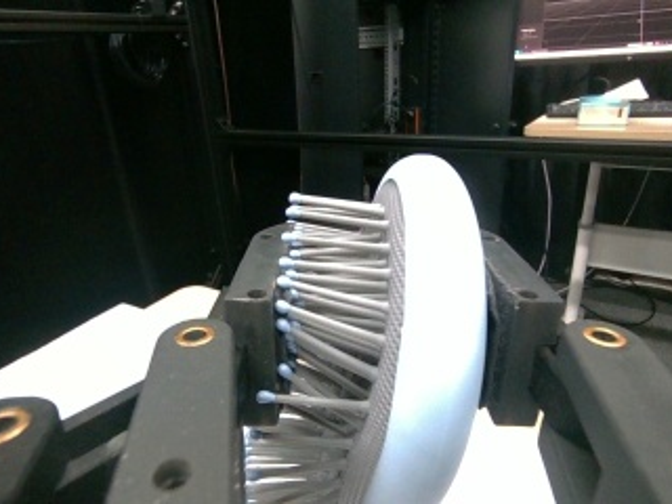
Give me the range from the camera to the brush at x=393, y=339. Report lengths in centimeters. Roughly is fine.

8

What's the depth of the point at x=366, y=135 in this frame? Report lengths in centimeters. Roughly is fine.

110

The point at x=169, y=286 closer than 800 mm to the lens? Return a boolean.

false

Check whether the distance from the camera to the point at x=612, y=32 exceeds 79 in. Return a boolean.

false

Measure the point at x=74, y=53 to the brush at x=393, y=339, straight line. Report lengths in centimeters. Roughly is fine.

132

